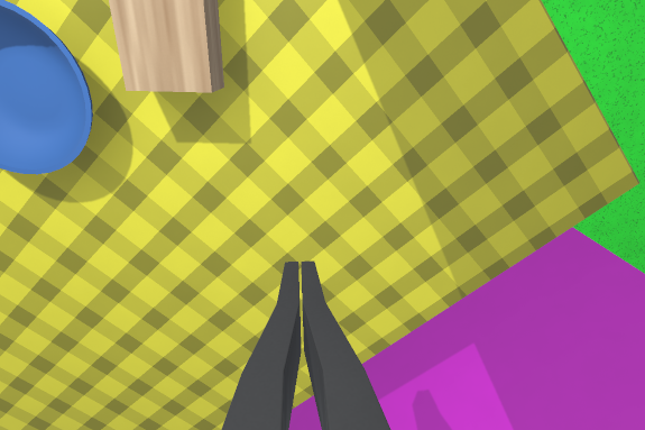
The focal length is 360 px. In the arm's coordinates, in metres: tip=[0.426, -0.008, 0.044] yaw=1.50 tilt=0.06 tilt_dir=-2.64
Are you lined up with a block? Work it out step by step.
Block: at (166, 25)
Where the gripper would land: (302, 175)
Offset right in the picture ≈ -0.063 m
Offset up in the picture ≈ 0.087 m
Picture right, in the arm's axes = (cos(yaw), sin(yaw)) = (cos(1.50), sin(1.50)) = (0.071, 0.997)
Picture up, in the arm's axes = (-sin(yaw), cos(yaw)) = (-0.997, 0.071)
Move = offset right · picture right + offset up · picture up = -0.063 · (0.071, 0.997) + 0.087 · (-0.997, 0.071) = (-0.091, -0.057) m
Target = tip + move = (0.426, -0.008) + (-0.091, -0.057) = (0.335, -0.065) m
Length of the move = √((-0.091)² + (-0.057)²) = 0.107 m
Lined up (within 0.02 m)? 0.107 ≥ 0.02, so no
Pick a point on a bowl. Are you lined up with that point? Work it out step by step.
Bowl: at (14, 88)
Where the gripper would land: (302, 175)
Offset right in the picture ≈ -0.168 m
Offset up in the picture ≈ 0.057 m
Picture right, in the arm's axes = (cos(yaw), sin(yaw)) = (cos(1.50), sin(1.50)) = (0.071, 0.997)
Picture up, in the arm's axes = (-sin(yaw), cos(yaw)) = (-0.997, 0.071)
Move = offset right · picture right + offset up · picture up = -0.168 · (0.071, 0.997) + 0.057 · (-0.997, 0.071) = (-0.069, -0.163) m
Target = tip + move = (0.426, -0.008) + (-0.069, -0.163) = (0.357, -0.171) m
Length of the move = √((-0.069)² + (-0.163)²) = 0.177 m
Lined up (within 0.02 m)? 0.177 ≥ 0.02, so no
